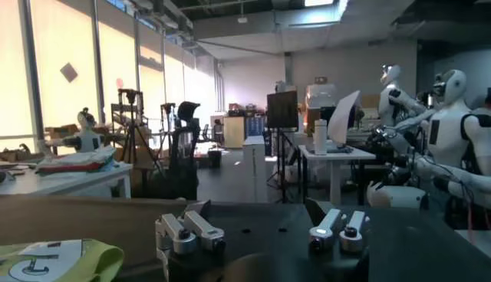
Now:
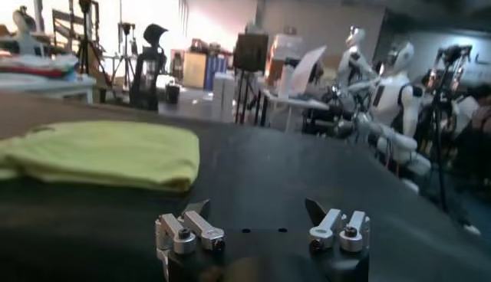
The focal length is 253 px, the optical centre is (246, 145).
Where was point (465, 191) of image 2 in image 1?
out of view
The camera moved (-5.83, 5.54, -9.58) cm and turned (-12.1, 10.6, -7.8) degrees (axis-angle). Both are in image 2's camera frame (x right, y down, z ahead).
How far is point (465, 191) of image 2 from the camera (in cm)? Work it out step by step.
In image 1: out of view, so can't triangulate
Depth by eye ≈ 242.6 cm
